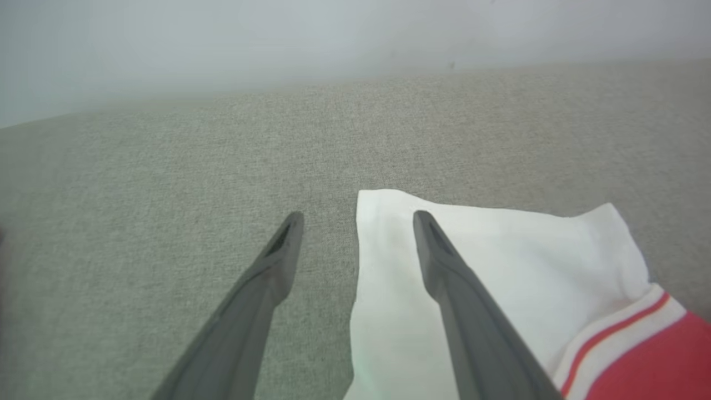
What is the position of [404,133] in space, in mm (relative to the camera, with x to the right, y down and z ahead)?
(32, -53, 182)

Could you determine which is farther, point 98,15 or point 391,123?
point 98,15

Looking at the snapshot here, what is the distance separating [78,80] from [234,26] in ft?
0.678

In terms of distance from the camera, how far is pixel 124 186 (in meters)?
0.156

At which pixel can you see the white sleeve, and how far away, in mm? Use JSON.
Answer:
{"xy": [500, 260], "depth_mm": 140}

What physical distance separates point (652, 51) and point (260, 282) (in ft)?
2.151

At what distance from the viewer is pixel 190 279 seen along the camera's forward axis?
130 millimetres

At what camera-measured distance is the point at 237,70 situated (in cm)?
32.9

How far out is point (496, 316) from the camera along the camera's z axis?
0.064m

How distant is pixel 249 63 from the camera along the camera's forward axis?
32.4 cm

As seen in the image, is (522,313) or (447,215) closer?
(522,313)

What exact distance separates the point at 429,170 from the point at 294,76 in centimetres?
27.1

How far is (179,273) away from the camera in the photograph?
0.433ft

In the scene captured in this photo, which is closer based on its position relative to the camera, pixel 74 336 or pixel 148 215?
pixel 74 336

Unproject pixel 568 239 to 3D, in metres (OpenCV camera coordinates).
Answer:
(0.115, 0.015, 0.143)

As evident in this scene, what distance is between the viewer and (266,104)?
195 millimetres

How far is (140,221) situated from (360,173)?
0.415 ft

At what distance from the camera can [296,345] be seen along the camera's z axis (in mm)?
118
